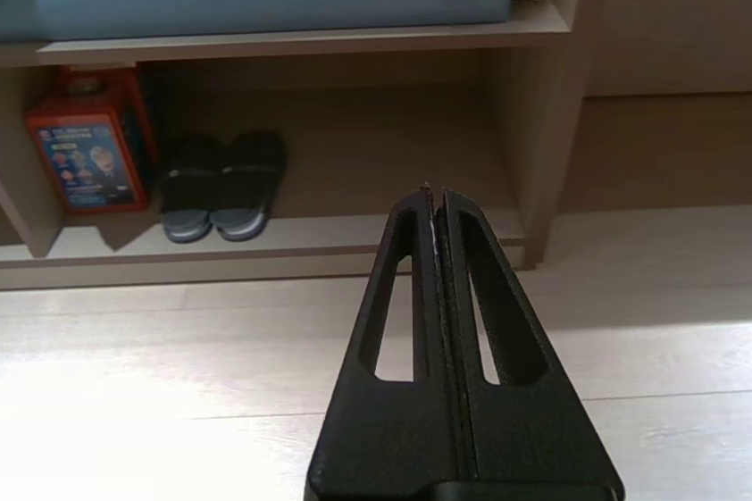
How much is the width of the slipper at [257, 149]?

roughly 10.2 centimetres

